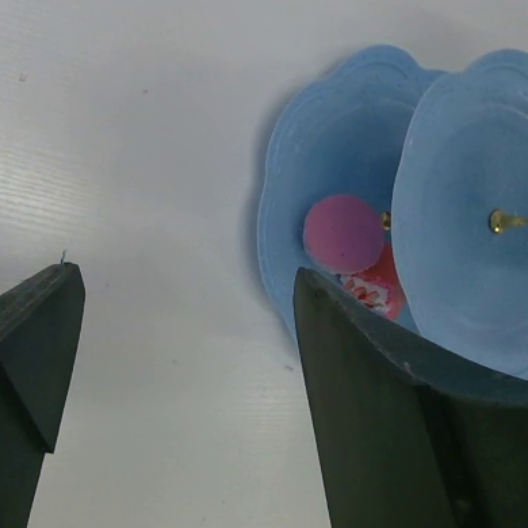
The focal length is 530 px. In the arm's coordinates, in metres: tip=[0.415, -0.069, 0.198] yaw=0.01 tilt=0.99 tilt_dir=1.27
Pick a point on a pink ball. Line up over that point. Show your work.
Pink ball: pixel (343, 232)
Where the gripper would land: (68, 251)
Gap right in the picture ≈ 0.177 m
Gap up in the picture ≈ 0.013 m
Picture right, in the arm's axes = (cos(yaw), sin(yaw)) = (cos(0.01), sin(0.01)) = (1.000, 0.010)
Picture up, in the arm's axes = (-sin(yaw), cos(yaw)) = (-0.010, 1.000)
Move = gap right × picture right + gap up × picture up = 0.177 × (1.000, 0.010) + 0.013 × (-0.010, 1.000) = (0.177, 0.015) m
New position = tip + move = (0.415, -0.069) + (0.177, 0.015) = (0.592, -0.054) m
Distance to move = √(0.177² + 0.015²) = 0.178 m
Lined up before moving (within 0.02 m)? 0.178 ≥ 0.02, so no
